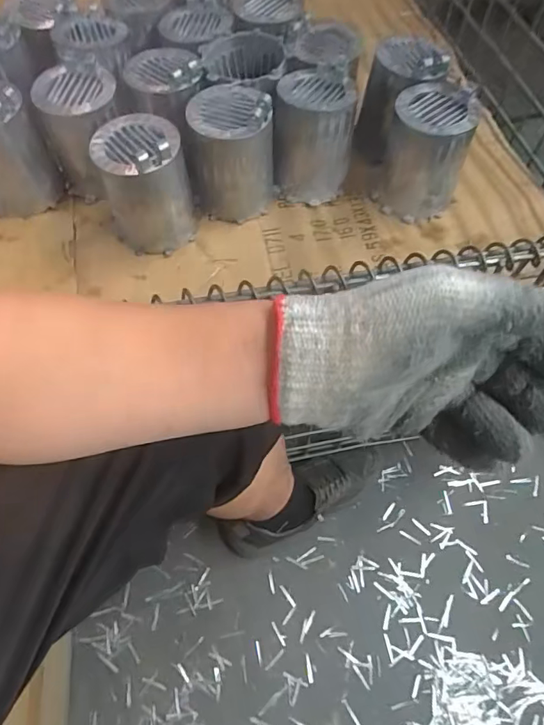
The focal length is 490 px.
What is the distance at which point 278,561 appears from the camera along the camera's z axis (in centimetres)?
76.2

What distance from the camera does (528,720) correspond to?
2.132ft

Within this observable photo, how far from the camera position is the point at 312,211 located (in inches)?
22.48

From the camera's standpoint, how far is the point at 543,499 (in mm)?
776

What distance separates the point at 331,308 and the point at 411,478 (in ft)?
2.08

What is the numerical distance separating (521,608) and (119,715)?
0.59 m

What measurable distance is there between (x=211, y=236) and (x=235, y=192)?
0.196 feet

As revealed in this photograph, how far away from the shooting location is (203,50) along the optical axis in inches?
21.44

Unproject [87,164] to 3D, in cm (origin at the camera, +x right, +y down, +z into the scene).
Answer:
(-21.3, -22.8, 56.5)

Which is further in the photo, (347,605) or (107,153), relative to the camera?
(347,605)

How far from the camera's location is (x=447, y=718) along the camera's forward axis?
2.157ft

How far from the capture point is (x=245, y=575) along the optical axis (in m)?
0.75

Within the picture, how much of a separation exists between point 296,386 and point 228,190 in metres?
0.34

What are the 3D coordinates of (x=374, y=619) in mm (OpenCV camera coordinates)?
(150, 379, 721)

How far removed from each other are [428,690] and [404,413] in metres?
0.59

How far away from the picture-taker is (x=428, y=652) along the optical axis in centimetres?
69.7

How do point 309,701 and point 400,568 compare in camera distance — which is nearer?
point 309,701

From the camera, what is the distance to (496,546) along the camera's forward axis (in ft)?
2.48

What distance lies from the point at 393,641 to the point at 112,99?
2.559ft

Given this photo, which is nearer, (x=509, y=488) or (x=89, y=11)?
(x=89, y=11)

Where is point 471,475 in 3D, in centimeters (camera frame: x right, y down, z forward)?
(32.6, 18.6, 80.1)

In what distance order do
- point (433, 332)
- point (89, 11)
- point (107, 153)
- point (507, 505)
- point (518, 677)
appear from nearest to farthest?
point (433, 332), point (107, 153), point (89, 11), point (518, 677), point (507, 505)

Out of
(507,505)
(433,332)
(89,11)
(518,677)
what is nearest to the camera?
(433,332)
